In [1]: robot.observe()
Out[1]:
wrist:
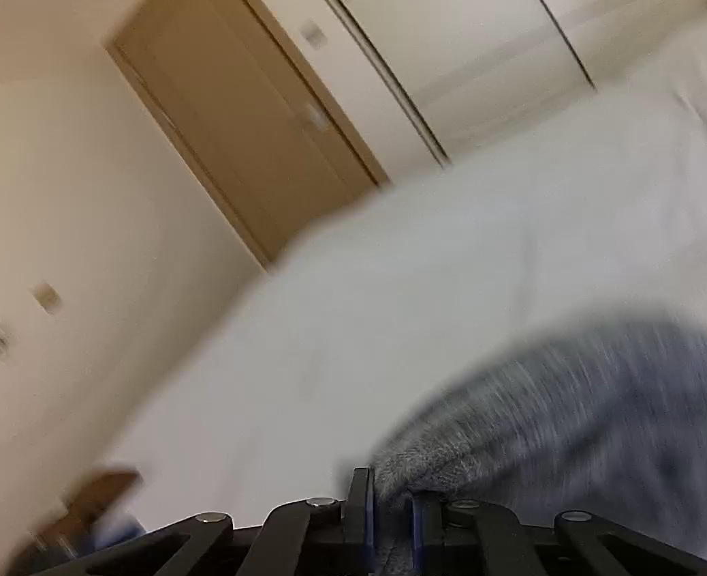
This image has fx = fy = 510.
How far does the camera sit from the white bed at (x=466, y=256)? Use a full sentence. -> The camera sees the white bed at (x=466, y=256) at a depth of 63.9 cm.
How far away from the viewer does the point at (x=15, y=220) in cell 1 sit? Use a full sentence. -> The point at (x=15, y=220) in cell 1 sits 171.4 cm from the camera.
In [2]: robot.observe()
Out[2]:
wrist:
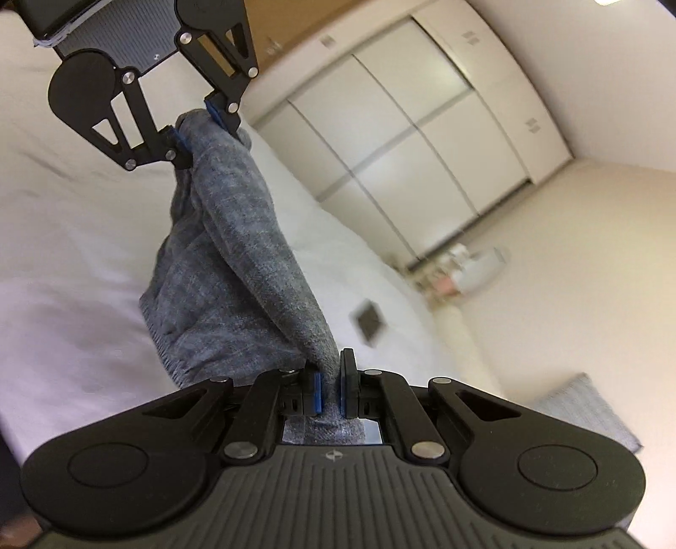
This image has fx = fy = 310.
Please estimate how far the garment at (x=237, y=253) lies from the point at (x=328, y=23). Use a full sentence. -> The estimated distance from the point at (x=328, y=23) to the garment at (x=237, y=253) is 254.4 cm.
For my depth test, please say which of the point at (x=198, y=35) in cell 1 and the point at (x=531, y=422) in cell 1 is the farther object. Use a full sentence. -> Between the point at (x=198, y=35) in cell 1 and the point at (x=531, y=422) in cell 1, the greater distance from the camera belongs to the point at (x=198, y=35) in cell 1.
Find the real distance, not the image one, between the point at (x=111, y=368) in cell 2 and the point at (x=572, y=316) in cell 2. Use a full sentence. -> A straight line from the point at (x=111, y=368) in cell 2 to the point at (x=572, y=316) in cell 2 would be 164.4 cm long.
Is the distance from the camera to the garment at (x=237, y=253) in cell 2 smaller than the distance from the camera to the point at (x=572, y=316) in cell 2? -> yep
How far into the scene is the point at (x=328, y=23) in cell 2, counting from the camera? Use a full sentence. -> The z-distance from the camera to the point at (x=328, y=23) in cell 2 is 172.9 cm.
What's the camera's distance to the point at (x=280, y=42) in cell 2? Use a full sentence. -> The camera depth at the point at (x=280, y=42) in cell 2 is 179.4 cm.
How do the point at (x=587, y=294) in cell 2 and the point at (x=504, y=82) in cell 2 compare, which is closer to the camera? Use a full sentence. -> Of the point at (x=587, y=294) in cell 2 and the point at (x=504, y=82) in cell 2, the one in front from the camera's view is the point at (x=587, y=294) in cell 2.
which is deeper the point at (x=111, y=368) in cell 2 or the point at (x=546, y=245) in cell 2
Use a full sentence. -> Of the pair the point at (x=111, y=368) in cell 2 and the point at (x=546, y=245) in cell 2, the one farther out is the point at (x=546, y=245) in cell 2.
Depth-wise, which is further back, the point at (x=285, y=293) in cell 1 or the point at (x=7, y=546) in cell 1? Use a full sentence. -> Between the point at (x=285, y=293) in cell 1 and the point at (x=7, y=546) in cell 1, the object deeper in the scene is the point at (x=7, y=546) in cell 1.
